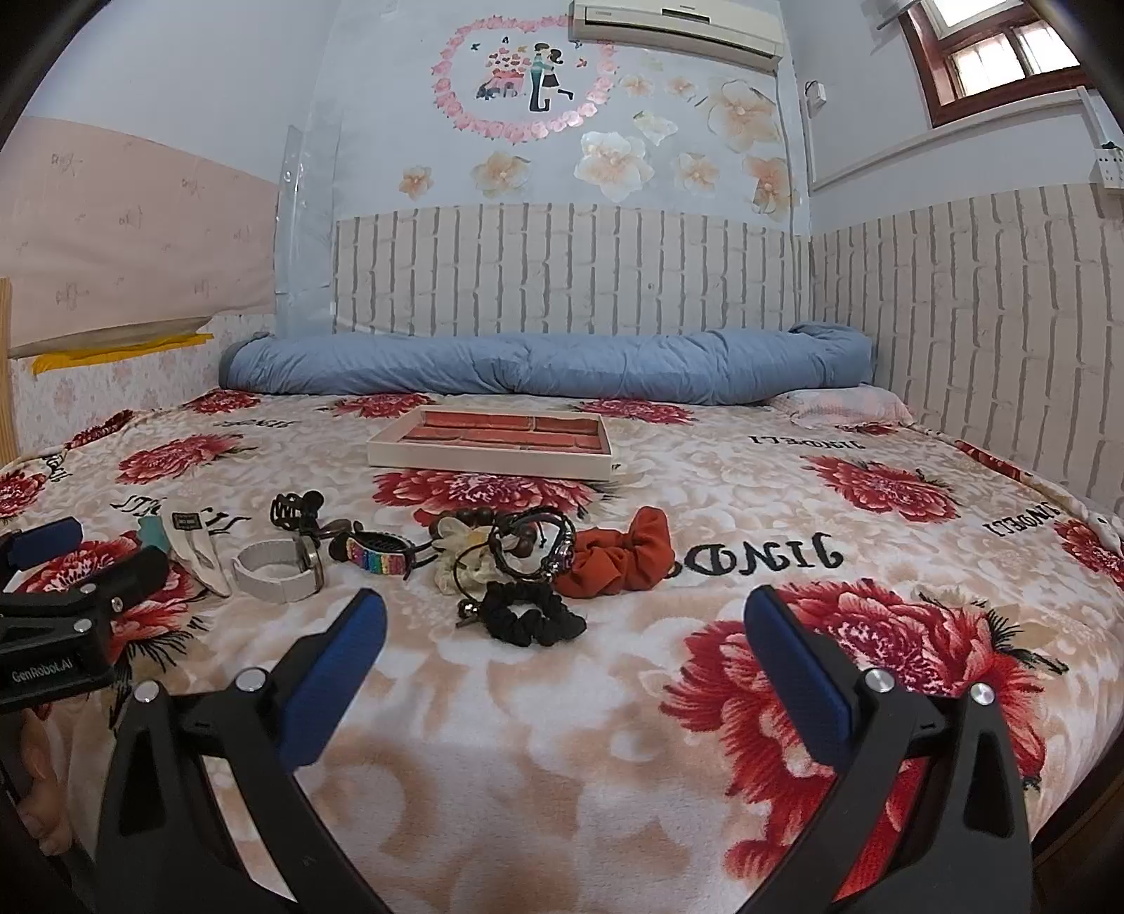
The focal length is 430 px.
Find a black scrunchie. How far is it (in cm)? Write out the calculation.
Location: (548, 623)
Edges: (476, 614), (574, 614)
Apparent size = 574 − 476 = 98 px
Actual size ≈ 6.0 cm
Distance = focal length × actual size / apparent size = 430 × 6.0 / 98 = 26.3 cm
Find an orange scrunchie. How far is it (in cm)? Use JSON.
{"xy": [610, 560], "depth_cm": 31.0}
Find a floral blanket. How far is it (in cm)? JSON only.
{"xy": [634, 766], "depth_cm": 15.7}
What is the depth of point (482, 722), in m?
0.18
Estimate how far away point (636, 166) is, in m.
1.28
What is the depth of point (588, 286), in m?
1.42
